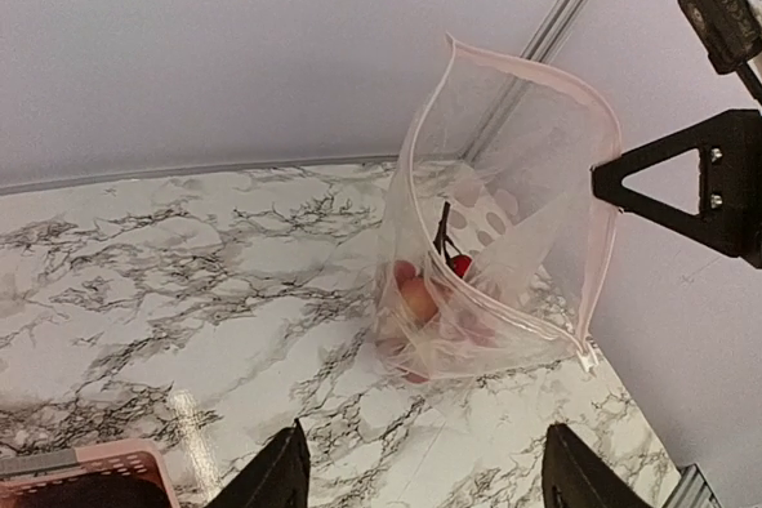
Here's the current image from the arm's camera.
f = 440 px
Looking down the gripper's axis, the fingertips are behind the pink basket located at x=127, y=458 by 7.9 cm.
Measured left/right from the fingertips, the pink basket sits 21.4 cm to the left.
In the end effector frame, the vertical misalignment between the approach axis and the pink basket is 16.6 cm down.
